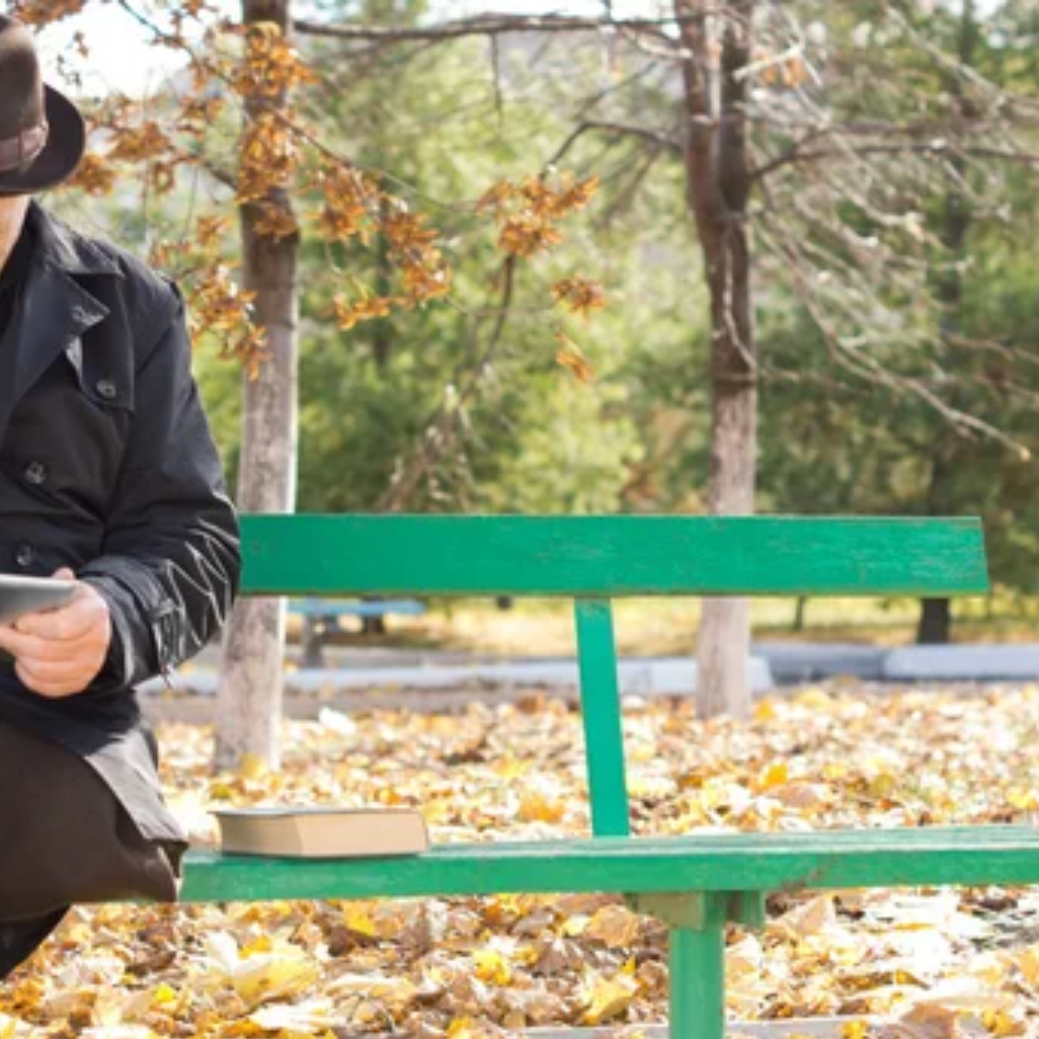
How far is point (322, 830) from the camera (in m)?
3.031
